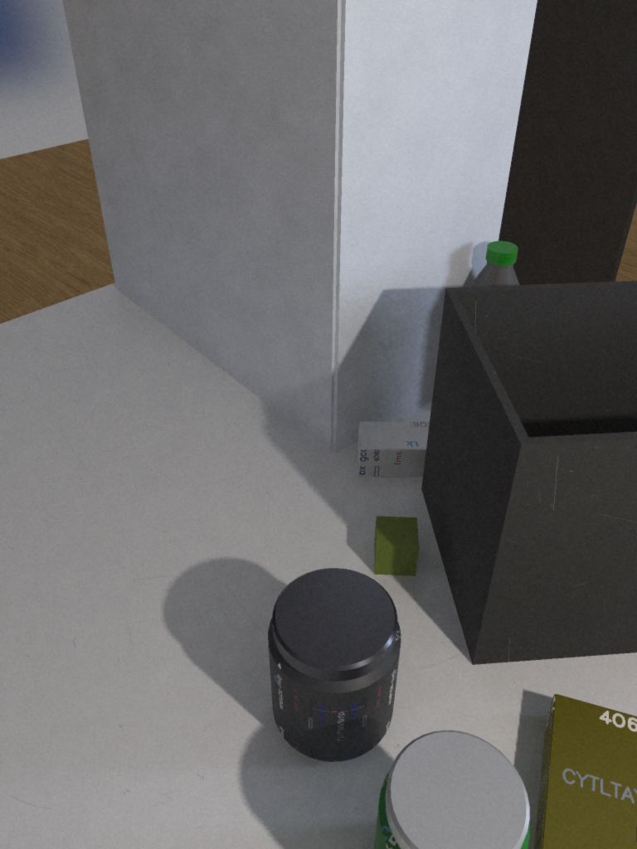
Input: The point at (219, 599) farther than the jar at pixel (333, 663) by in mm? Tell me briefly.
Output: By about 174 millimeters.
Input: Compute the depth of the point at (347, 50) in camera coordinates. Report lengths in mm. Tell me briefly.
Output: 532 millimeters, roughly.
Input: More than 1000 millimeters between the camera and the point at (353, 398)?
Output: nope
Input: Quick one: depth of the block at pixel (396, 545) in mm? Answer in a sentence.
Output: I'd estimate 613 millimeters.
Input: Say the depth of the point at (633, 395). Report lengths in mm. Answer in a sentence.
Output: The point at (633, 395) sits about 662 millimeters away.
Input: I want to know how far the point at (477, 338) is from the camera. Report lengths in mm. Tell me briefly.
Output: Around 524 millimeters.
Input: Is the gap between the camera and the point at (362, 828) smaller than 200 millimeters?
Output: nope
